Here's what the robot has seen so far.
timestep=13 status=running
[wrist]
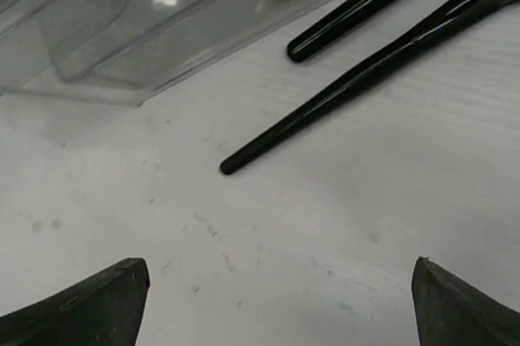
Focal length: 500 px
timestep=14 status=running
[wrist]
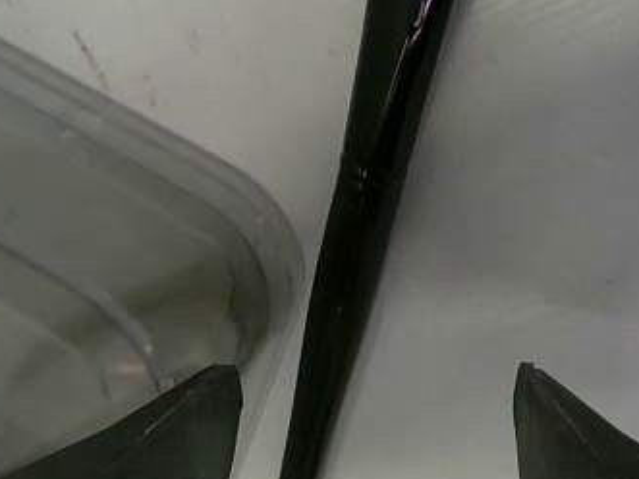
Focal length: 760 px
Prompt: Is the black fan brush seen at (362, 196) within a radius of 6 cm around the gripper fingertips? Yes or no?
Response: yes

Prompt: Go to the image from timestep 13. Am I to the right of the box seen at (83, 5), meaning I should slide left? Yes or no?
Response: yes

